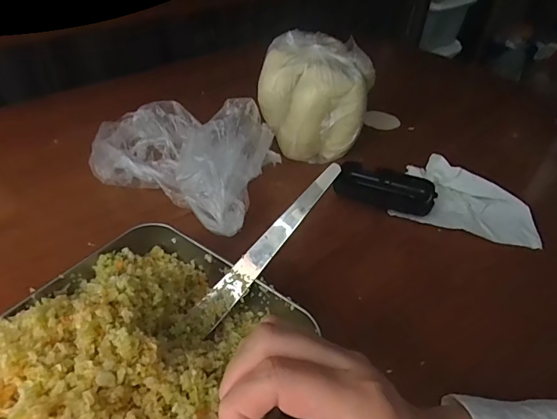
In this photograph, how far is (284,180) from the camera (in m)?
0.522

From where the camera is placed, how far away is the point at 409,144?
0.627 m

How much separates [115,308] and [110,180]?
0.717 feet

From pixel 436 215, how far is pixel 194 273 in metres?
0.273

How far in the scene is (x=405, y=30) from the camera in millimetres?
1419

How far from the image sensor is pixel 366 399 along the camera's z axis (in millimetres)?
182

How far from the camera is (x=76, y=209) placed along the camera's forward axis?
47.6 centimetres

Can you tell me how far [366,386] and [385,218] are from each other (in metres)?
0.296

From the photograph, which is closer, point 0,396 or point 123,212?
point 0,396

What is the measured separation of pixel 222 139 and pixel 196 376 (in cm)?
24.6

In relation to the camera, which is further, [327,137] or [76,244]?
[327,137]

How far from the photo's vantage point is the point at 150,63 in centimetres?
84.8

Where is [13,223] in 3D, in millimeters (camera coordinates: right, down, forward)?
(-279, 15, 443)

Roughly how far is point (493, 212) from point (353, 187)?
160 mm

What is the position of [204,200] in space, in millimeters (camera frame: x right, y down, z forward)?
(-71, -8, 402)

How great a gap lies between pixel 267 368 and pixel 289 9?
900 mm

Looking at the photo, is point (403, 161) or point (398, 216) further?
point (403, 161)

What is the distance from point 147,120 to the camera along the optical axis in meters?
0.510

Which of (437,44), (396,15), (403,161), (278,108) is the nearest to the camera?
(278,108)

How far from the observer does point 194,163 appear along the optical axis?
1.380ft

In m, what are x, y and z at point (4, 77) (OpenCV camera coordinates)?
(-0.461, -0.222, 0.707)

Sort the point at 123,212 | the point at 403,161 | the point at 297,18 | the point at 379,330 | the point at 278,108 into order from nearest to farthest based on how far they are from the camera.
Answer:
the point at 379,330 < the point at 123,212 < the point at 278,108 < the point at 403,161 < the point at 297,18

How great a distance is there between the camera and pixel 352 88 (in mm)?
490
